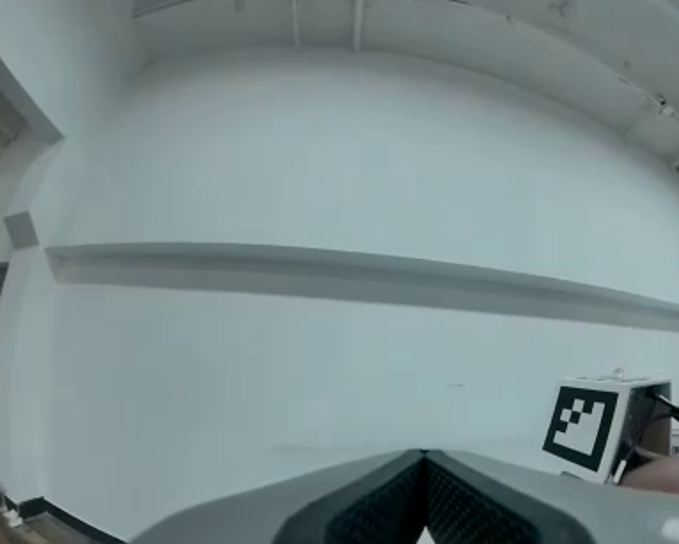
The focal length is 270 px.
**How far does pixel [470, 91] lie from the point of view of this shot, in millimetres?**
It's about 1435mm away.

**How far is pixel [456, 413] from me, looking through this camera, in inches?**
The camera is 35.8in from pixel [456, 413].

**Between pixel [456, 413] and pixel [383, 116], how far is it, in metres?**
Roughly 1.482m.

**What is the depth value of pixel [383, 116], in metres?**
Roughly 1.328m from the viewpoint.

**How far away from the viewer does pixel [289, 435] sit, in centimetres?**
Roughly 93.6cm from the viewpoint.

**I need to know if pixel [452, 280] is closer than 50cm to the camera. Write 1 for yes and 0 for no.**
0

